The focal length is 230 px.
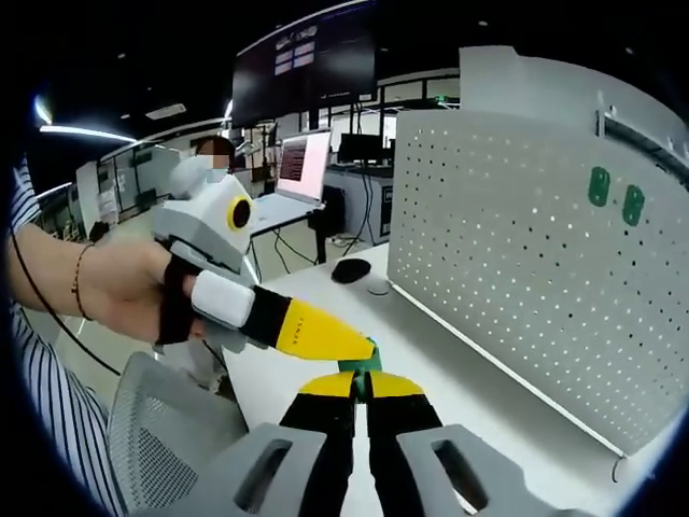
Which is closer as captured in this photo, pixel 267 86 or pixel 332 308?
pixel 332 308

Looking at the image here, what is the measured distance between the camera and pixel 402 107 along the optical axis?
352.5 centimetres

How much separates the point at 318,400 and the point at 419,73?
449.2 cm

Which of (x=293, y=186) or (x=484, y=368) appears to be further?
(x=293, y=186)

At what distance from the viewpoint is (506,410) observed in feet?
0.766

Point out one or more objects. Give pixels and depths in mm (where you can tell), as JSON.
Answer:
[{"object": "green hook", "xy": [361, 365], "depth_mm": 118}, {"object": "lit monitor", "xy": [305, 165], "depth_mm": 695}, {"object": "white pegboard", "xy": [506, 248], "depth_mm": 265}, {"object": "large dark wall screen", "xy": [313, 58]}, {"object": "mouse", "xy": [350, 268], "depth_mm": 560}]

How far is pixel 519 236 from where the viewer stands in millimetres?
243

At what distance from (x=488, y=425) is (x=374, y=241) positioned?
2351 millimetres

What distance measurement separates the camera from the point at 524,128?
18.4cm

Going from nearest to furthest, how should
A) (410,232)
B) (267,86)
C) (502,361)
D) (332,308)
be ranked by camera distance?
(502,361)
(410,232)
(332,308)
(267,86)

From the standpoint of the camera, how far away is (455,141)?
0.279m

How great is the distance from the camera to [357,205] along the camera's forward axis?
2.434 meters

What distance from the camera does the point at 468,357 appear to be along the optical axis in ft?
1.103

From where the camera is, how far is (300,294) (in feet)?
1.614

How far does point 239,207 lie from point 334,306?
33.8 centimetres

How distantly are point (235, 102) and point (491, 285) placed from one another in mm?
1002

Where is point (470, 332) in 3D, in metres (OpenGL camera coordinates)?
(0.198, -0.119, -0.352)

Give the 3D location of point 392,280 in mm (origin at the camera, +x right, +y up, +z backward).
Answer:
(78, -37, -514)
